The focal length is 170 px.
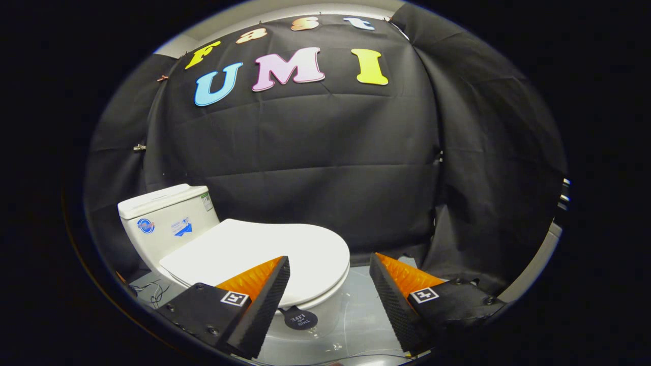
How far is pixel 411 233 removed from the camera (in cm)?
82.8

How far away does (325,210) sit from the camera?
0.76 metres

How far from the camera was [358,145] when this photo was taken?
2.324 ft

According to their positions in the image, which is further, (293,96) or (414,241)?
(414,241)

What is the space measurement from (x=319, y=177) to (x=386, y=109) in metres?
0.49

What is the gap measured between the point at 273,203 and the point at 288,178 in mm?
150

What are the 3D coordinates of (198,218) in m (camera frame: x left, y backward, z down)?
(0.436, -0.419, 0.111)

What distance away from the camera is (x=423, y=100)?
65.0 centimetres

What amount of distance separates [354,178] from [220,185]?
2.142 ft

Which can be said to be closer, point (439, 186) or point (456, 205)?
point (456, 205)

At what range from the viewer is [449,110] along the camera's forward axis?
1.855ft

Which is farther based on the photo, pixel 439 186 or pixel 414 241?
pixel 414 241

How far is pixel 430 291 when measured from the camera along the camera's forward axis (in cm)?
6.5

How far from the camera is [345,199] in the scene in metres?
0.76

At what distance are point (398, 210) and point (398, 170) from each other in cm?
22.9

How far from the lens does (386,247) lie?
83.6 centimetres

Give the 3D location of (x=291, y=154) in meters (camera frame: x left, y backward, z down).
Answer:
(0.167, -0.702, -0.176)

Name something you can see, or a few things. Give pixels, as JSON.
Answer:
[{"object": "toilet lid", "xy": [259, 254]}, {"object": "small dark round tag", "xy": [300, 318]}, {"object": "pale glossy floor", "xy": [361, 314]}, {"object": "white tank", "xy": [165, 223]}, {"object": "white bowl", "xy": [325, 317]}]
